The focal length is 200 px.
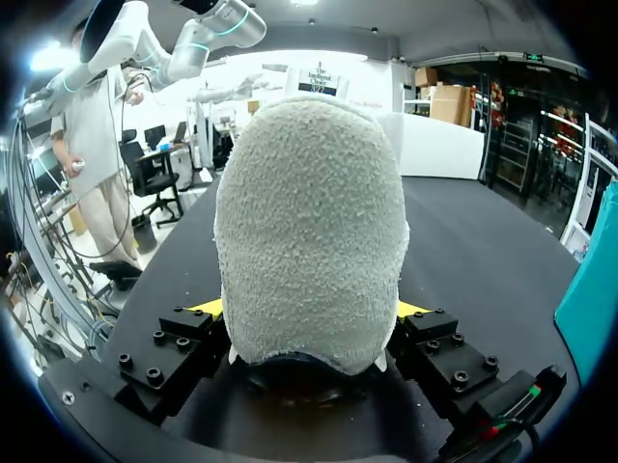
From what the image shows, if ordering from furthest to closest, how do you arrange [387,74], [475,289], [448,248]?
[387,74] → [448,248] → [475,289]

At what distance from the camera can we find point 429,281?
0.151m

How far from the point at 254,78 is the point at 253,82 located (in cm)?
5.0

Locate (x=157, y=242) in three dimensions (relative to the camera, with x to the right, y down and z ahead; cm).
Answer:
(-138.6, 13.4, 148.2)

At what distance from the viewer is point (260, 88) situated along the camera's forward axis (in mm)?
1899

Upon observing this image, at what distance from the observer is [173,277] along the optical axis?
15.7 cm

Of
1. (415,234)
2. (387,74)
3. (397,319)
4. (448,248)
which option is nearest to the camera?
(397,319)

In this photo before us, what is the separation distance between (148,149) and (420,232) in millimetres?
5389

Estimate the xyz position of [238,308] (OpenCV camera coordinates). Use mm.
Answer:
(-24, 26, 61)

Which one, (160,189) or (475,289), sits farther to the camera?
(160,189)

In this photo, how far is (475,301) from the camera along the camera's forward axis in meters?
0.123

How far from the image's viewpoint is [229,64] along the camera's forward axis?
1.473 meters

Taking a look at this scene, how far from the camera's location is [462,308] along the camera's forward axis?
0.395 feet

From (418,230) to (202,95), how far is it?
1987 mm

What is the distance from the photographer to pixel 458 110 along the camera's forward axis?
6.943 feet

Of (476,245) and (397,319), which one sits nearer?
(397,319)

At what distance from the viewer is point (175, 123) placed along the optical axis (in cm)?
335.4

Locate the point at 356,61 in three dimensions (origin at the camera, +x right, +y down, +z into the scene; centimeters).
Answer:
(105.8, -380.4, 342.6)

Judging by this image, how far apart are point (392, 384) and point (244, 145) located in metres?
0.130

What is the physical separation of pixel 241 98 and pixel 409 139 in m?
1.620

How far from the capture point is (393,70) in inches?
137.96

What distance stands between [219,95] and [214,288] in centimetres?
191.4

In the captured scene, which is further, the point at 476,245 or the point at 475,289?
the point at 476,245
